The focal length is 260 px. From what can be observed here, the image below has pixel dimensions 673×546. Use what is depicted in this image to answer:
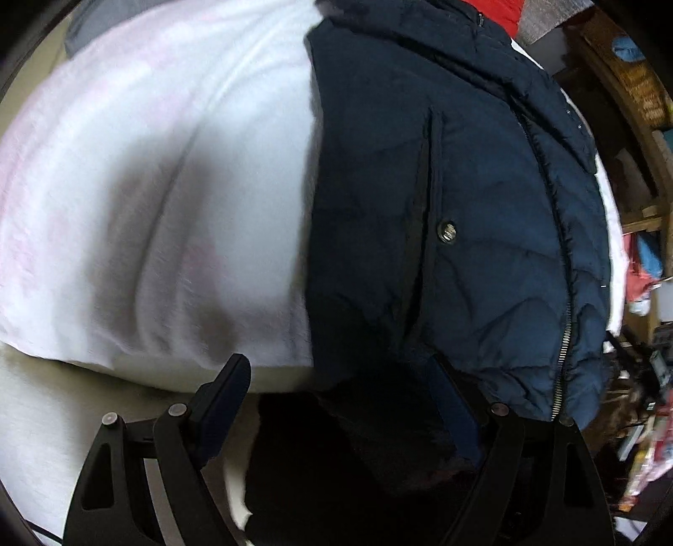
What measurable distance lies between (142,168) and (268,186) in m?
0.078

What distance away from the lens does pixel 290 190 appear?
0.125 meters

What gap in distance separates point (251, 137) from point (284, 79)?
2.29 inches

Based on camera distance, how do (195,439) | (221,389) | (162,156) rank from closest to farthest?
(195,439) → (221,389) → (162,156)

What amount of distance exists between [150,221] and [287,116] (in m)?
0.099

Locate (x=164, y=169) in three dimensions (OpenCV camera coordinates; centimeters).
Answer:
(-9.4, -6.5, 10.8)

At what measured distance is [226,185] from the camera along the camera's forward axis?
0.117 m

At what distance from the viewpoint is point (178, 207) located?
112 millimetres

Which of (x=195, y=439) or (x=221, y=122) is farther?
(x=221, y=122)

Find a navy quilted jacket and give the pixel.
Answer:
(454, 219)

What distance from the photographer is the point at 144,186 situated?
4.09 inches

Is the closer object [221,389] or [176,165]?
[221,389]

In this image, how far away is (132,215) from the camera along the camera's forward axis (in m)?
0.102

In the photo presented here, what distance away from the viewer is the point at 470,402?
0.237 feet

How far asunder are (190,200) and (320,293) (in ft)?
0.291

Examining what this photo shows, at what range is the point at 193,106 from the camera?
112 mm

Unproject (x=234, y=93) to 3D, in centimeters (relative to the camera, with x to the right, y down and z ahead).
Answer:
(-6.5, -12.3, 12.0)

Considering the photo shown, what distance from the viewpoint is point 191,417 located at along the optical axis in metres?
0.066
